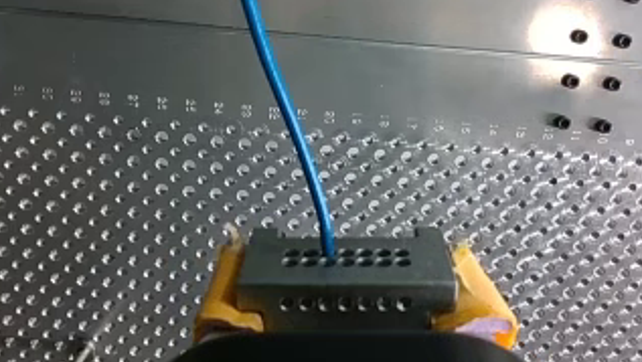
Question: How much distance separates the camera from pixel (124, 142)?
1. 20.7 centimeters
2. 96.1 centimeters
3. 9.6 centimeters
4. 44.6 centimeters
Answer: 4

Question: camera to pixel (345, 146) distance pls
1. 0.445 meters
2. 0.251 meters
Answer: 1

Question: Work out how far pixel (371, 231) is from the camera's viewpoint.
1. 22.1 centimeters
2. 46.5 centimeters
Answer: 2

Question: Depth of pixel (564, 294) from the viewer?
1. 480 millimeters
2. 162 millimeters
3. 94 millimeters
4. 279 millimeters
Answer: 1

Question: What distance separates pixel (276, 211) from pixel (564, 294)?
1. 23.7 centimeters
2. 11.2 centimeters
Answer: 1

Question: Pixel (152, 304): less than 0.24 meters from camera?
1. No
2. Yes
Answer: 1

